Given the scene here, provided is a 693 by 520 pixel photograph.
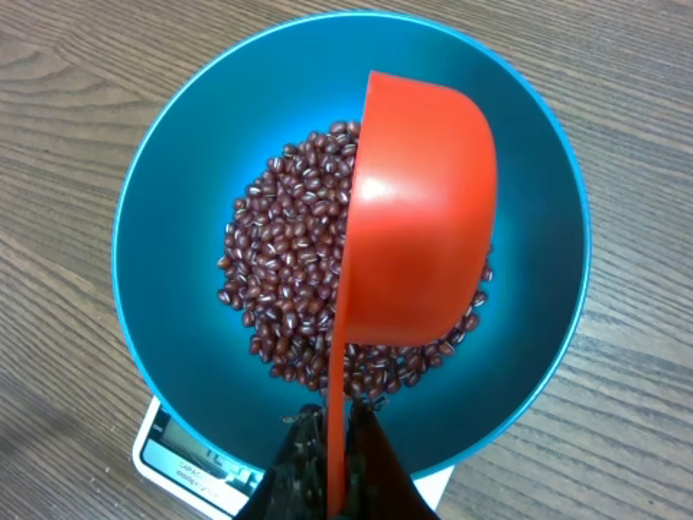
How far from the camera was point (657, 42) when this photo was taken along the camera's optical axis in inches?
10.03

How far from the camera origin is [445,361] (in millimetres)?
203

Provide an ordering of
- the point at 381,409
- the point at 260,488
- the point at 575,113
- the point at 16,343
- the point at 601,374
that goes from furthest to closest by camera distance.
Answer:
the point at 16,343
the point at 575,113
the point at 601,374
the point at 381,409
the point at 260,488

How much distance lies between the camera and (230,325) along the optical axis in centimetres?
21.3

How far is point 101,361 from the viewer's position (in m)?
0.277

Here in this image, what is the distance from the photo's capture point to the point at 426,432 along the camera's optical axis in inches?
6.62

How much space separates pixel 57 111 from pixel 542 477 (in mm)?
366

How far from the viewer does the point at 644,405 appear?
227mm

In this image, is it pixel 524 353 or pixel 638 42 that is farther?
pixel 638 42

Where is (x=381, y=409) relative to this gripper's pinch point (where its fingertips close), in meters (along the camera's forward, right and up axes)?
(0.105, 0.015, -0.029)

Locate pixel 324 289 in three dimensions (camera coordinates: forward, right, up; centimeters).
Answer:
(20.4, -1.0, -1.3)

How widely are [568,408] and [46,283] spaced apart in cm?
30.9

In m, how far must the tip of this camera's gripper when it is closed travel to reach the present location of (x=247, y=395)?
0.108

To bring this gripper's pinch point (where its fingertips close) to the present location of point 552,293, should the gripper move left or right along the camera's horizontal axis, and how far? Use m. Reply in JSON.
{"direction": "right", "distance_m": 0.070}

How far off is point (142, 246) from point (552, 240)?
0.500 feet

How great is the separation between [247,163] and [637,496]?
24.3cm

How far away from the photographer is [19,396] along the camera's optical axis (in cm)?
28.1

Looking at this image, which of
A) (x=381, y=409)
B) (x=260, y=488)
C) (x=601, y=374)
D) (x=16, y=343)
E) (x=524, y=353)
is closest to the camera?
(x=260, y=488)

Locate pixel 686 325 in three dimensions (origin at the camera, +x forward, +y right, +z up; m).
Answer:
(0.230, 0.168, -0.033)

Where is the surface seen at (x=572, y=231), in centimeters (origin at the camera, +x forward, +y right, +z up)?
(15.1, 7.3, 0.9)

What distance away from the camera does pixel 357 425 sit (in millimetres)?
81

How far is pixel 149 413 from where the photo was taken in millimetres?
249

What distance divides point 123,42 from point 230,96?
0.581 ft

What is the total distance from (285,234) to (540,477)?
0.172m

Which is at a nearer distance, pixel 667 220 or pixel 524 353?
pixel 524 353

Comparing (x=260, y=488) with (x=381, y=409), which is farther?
(x=381, y=409)

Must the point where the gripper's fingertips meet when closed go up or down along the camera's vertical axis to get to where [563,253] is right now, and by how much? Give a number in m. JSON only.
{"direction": "up", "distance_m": 0.037}
